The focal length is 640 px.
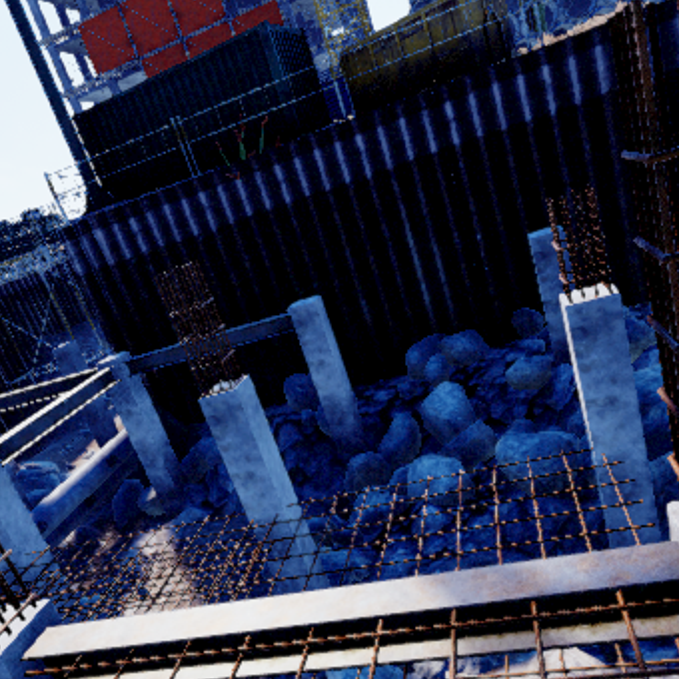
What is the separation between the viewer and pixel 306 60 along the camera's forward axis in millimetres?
17553

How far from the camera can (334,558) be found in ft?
36.2

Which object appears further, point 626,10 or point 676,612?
point 676,612

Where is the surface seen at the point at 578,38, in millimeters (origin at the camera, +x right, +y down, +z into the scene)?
(4733, -5864, 13664)

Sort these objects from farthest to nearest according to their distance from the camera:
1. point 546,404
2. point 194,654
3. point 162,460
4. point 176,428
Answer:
point 176,428 > point 162,460 > point 546,404 > point 194,654

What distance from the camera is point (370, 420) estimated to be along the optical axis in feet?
48.9

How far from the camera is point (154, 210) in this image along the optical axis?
53.4 feet

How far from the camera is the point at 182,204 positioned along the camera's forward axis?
16.0 meters

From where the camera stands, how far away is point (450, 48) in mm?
15091

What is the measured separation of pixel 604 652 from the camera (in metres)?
7.48

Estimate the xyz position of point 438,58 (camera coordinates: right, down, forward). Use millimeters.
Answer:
(2201, -6179, 15299)

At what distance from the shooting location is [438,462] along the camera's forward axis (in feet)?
38.6

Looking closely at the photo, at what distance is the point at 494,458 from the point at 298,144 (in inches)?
327

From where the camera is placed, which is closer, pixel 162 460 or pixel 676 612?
pixel 676 612

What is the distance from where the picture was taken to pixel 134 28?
5237cm

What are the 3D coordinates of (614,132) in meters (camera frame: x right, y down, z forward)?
(5.63, -4.14, 13.89)

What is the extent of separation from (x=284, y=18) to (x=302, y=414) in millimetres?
42730

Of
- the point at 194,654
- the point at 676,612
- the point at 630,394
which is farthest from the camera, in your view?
the point at 630,394

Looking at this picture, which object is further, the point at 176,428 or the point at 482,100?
the point at 176,428

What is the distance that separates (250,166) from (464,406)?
7.48 meters

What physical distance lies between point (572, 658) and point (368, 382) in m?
10.1

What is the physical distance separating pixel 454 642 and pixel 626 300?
43.1 feet

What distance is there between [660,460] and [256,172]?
10666 millimetres
